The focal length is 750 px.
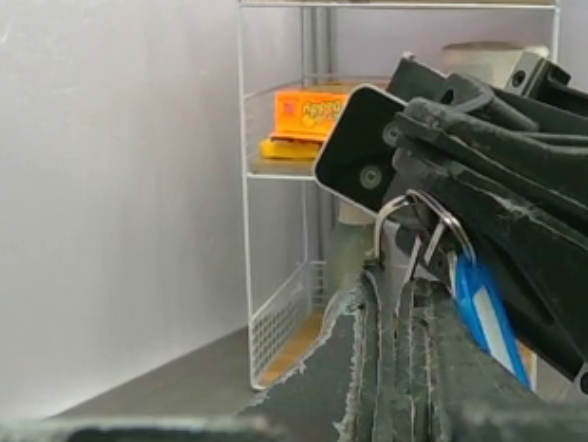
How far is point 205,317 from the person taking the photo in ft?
3.196

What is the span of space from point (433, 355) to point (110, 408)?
76.7cm

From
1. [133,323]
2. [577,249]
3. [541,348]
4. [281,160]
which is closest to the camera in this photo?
[577,249]

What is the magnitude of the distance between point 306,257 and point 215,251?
0.119 meters

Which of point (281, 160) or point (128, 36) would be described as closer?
point (281, 160)

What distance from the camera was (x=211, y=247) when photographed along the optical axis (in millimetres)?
974

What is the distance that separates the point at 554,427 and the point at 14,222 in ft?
2.623

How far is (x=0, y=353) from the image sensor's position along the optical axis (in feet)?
2.584

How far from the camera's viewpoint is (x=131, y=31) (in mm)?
851

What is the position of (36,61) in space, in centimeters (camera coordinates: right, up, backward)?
(-24.9, 15.7, -77.7)

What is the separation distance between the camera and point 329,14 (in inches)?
39.85

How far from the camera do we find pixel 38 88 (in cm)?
78.2

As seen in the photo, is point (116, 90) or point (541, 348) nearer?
point (541, 348)

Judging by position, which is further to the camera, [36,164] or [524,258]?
[36,164]

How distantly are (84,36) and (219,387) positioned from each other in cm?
39.8

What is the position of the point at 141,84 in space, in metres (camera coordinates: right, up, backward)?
(-0.167, 0.153, -0.870)

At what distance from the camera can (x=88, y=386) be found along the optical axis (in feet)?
2.831

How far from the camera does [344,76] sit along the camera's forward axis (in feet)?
3.322

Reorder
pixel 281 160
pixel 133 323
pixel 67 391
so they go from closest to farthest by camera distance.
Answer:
1. pixel 281 160
2. pixel 67 391
3. pixel 133 323

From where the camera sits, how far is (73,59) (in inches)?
31.70

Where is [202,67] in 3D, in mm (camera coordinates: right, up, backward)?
(-108, 186, -928)

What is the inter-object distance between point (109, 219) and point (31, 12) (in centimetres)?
22.7

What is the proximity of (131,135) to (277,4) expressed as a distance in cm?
24.5
